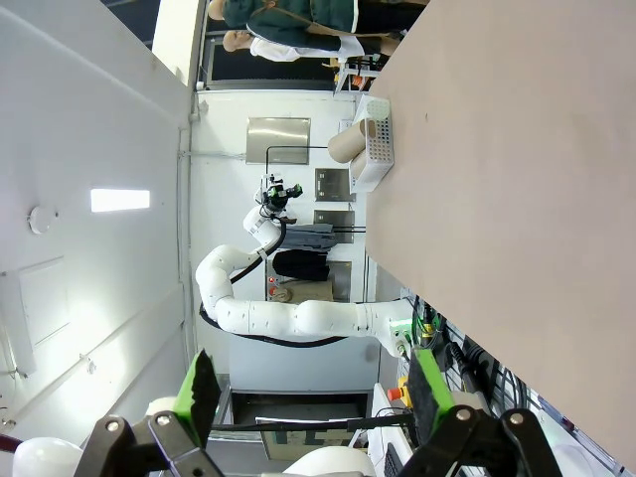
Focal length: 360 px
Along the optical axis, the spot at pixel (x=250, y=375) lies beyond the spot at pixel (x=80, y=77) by 2.19 metres.
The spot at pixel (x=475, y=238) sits 0.48 metres from the camera.
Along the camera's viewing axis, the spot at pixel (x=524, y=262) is 0.36 metres out.
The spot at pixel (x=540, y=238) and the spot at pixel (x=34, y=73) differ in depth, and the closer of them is the spot at pixel (x=540, y=238).
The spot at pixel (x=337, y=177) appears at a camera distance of 4.21 metres.
